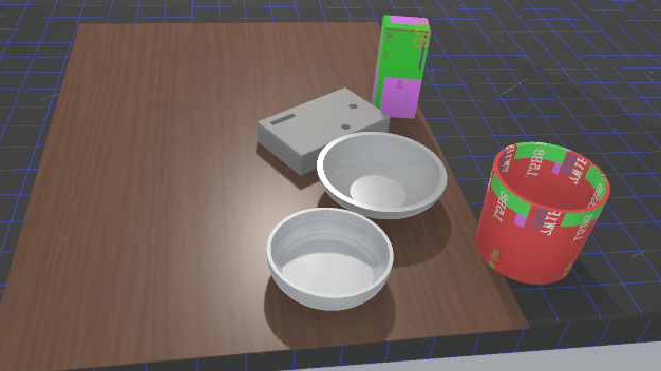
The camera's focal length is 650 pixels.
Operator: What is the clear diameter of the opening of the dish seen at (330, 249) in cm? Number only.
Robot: 6.6
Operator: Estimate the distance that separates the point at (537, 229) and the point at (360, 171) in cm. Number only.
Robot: 13.3
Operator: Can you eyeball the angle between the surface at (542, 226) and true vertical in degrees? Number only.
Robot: 2
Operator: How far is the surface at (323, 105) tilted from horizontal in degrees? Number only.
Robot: 0
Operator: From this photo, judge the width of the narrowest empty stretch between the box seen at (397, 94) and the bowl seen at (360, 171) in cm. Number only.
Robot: 5.4
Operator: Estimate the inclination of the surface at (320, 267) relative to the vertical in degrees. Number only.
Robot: 90
